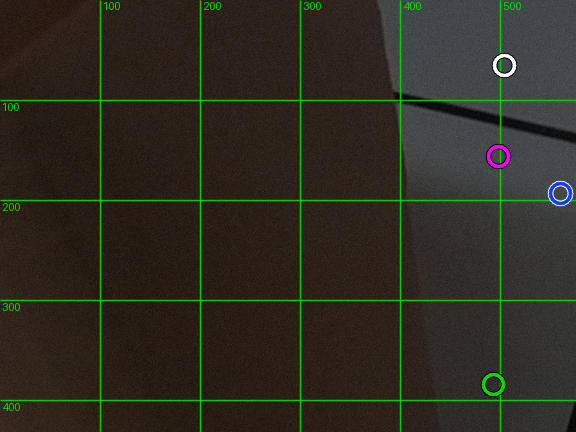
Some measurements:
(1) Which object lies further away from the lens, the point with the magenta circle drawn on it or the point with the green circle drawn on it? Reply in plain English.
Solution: Seen from the camera, of the point with the magenta circle drawn on it and the point with the green circle drawn on it the further one is the point with the magenta circle drawn on it.
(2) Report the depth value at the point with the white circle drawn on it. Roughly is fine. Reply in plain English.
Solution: The distance from the camera to the point with the white circle drawn on it is 239 mm.
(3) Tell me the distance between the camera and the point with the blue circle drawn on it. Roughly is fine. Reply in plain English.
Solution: The point with the blue circle drawn on it sits 205 mm from the camera.
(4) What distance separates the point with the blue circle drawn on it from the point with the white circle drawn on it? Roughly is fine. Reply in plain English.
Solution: The point with the white circle drawn on it lies at a distance from the point with the blue circle drawn on it of about 50 mm.
